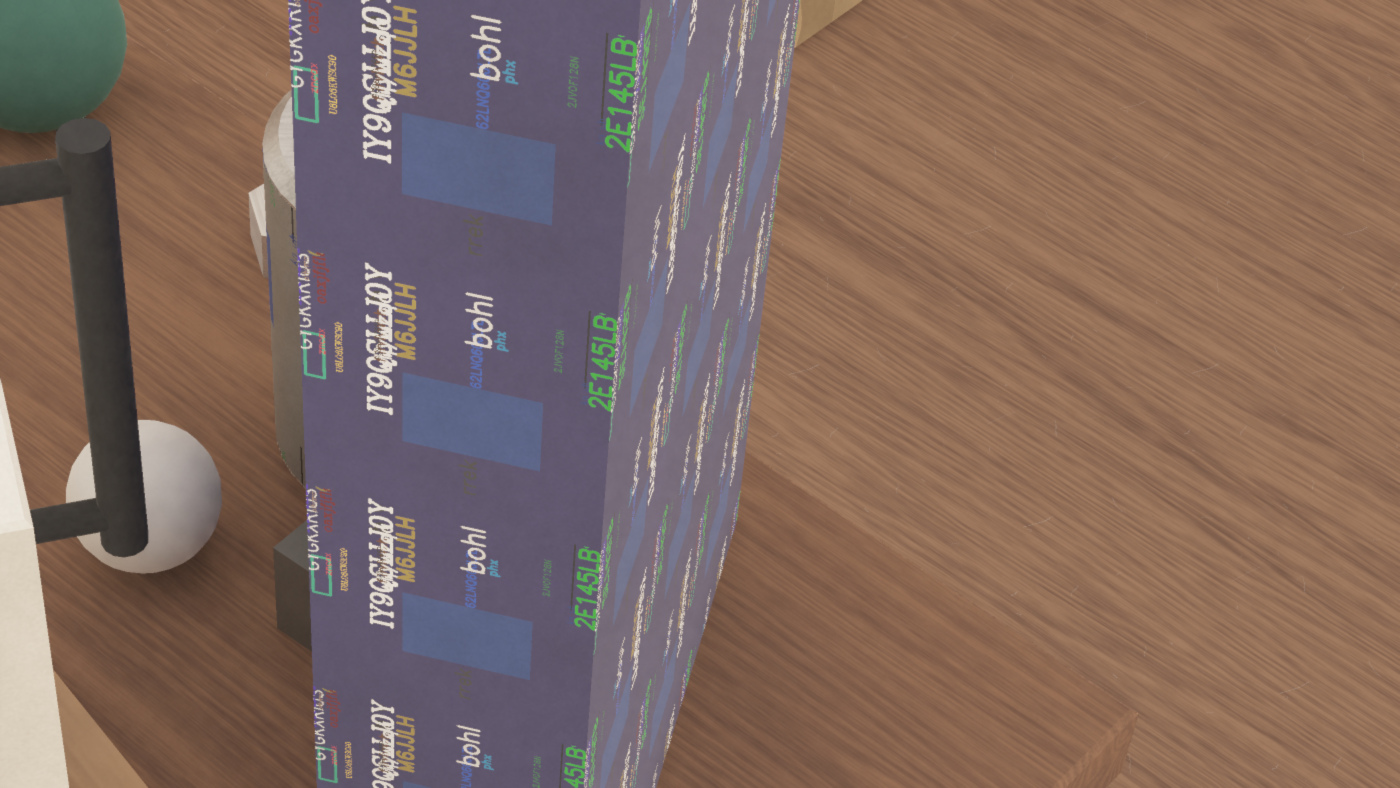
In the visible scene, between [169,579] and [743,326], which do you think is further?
[169,579]

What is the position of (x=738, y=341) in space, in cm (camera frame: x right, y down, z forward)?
(0.9, -1.2, 69.2)

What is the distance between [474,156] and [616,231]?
26mm

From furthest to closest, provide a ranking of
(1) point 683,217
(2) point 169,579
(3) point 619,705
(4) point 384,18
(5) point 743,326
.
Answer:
(2) point 169,579, (5) point 743,326, (3) point 619,705, (1) point 683,217, (4) point 384,18

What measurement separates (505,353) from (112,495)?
0.187 metres

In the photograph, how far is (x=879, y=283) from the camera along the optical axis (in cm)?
208.8

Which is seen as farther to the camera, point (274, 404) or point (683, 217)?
point (274, 404)

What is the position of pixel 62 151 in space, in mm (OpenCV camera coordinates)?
(-127, -48, 582)

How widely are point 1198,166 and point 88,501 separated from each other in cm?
163.8

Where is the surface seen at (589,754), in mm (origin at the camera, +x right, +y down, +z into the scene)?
(-22, 71, 576)

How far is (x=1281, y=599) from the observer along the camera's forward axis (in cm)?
190.5

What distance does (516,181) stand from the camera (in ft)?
1.540

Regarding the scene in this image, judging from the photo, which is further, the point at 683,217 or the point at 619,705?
the point at 619,705

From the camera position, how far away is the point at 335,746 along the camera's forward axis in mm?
588

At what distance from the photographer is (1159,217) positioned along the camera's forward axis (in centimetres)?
216.0

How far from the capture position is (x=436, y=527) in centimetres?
53.4

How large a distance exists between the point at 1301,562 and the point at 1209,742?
17.3 cm

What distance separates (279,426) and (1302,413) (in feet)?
4.436

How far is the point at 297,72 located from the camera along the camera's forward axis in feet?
1.522

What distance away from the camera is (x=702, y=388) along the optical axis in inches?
25.05

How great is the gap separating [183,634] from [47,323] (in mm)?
122

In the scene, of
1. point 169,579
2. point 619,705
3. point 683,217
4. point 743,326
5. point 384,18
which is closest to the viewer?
point 384,18

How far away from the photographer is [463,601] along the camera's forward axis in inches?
21.53
